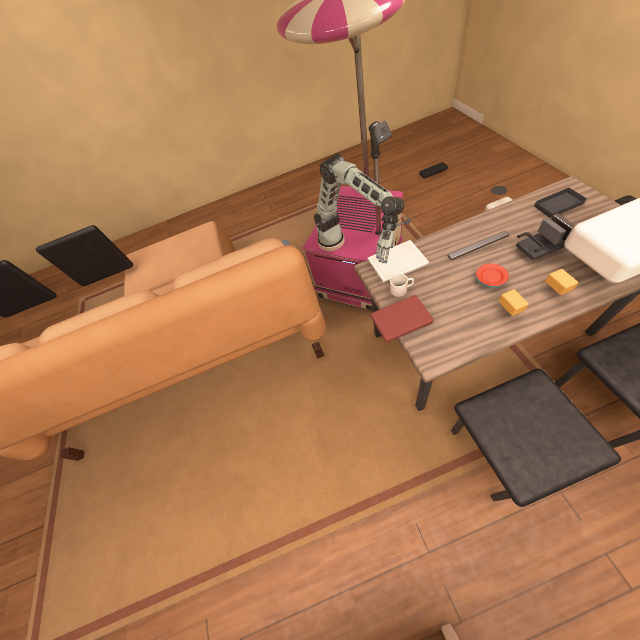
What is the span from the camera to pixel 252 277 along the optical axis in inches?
58.96

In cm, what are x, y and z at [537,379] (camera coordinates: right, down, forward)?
(107.9, 29.5, 152.0)

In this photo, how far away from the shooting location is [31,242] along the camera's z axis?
3.54 metres

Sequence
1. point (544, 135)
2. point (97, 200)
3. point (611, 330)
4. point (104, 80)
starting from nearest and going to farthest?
point (611, 330) → point (104, 80) → point (544, 135) → point (97, 200)

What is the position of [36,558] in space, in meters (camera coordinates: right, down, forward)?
(-1.845, 1.552, 1.994)

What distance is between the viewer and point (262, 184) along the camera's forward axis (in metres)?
3.90

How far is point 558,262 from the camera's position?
1.56 metres

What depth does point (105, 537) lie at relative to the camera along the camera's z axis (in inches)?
77.44

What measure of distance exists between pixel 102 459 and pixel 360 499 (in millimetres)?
1900

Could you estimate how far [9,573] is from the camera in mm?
1976

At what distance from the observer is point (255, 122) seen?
133.64 inches

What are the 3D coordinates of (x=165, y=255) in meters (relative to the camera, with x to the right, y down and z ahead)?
(-1.375, -0.574, 2.726)

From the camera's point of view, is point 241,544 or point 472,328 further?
point 241,544

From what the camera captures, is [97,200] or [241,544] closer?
[241,544]

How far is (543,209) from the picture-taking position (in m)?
1.74

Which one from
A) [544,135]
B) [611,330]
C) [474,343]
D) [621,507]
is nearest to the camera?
[474,343]

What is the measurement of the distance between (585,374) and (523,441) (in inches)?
38.89

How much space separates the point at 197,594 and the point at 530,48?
4944 mm

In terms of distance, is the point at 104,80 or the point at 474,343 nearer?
the point at 474,343

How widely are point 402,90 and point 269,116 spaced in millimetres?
1647

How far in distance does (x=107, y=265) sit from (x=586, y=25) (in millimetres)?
4241

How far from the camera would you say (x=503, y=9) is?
9.541ft

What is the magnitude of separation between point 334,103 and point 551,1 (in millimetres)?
2009
